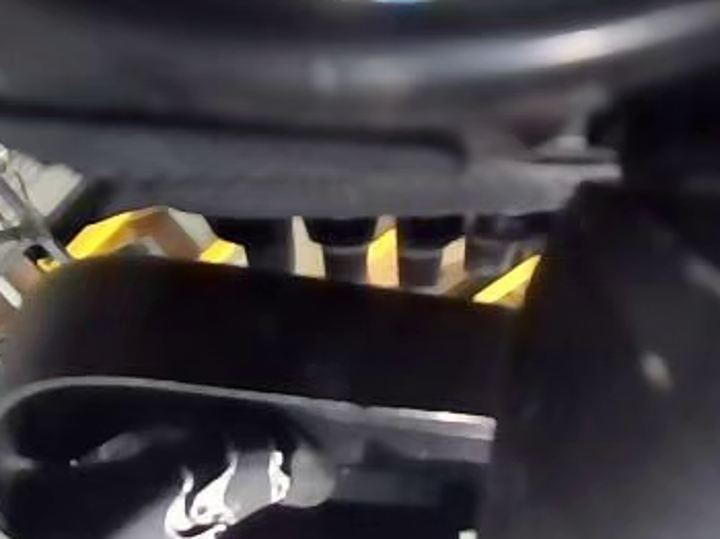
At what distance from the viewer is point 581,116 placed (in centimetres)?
5.0

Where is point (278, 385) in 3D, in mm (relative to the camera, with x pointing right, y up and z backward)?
(-16, -23, -118)

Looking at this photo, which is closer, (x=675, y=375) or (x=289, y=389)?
(x=675, y=375)

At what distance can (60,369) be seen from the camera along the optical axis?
0.409 ft

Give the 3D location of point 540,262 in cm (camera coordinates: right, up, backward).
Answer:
(1.9, 0.1, -6.4)

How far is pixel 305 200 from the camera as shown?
72 mm

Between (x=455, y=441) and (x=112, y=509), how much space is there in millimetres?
93

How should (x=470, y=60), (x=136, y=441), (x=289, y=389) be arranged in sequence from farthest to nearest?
1. (x=136, y=441)
2. (x=289, y=389)
3. (x=470, y=60)

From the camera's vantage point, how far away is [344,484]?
0.600 feet

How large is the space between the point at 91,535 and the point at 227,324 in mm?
76

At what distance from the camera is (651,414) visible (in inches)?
1.98

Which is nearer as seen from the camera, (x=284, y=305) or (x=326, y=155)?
(x=326, y=155)

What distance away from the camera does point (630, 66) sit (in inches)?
1.83

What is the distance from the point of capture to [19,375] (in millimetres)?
127

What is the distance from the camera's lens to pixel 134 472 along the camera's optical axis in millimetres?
153

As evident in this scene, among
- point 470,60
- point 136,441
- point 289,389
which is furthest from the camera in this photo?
point 136,441

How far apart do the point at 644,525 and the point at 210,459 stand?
0.405 feet

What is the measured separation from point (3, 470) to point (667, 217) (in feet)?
0.54

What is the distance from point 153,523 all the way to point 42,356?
55 millimetres

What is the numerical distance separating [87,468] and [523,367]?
133mm

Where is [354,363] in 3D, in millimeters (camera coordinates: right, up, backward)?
(-1, -19, -118)

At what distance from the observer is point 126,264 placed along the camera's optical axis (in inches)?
5.07

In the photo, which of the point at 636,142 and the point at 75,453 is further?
the point at 75,453
